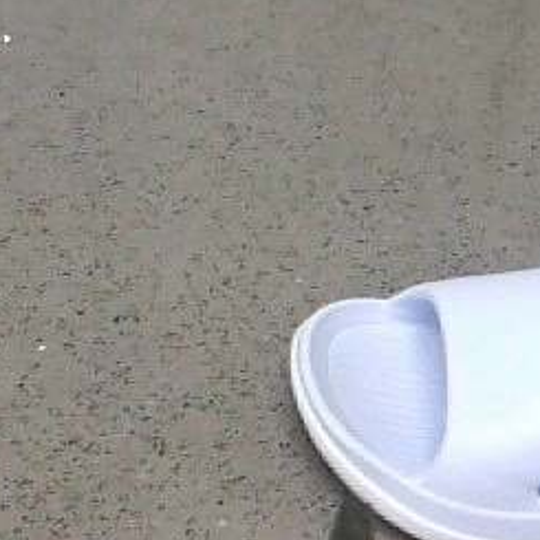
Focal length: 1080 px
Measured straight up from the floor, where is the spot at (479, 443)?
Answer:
34 mm.
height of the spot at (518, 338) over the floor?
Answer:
45 mm.
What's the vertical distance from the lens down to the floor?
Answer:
277 mm.
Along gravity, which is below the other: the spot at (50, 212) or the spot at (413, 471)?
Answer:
The spot at (50, 212).
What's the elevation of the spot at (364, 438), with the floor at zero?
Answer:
20 mm.
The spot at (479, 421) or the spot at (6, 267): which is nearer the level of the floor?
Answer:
The spot at (6, 267).
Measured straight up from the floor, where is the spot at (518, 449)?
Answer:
36 mm.
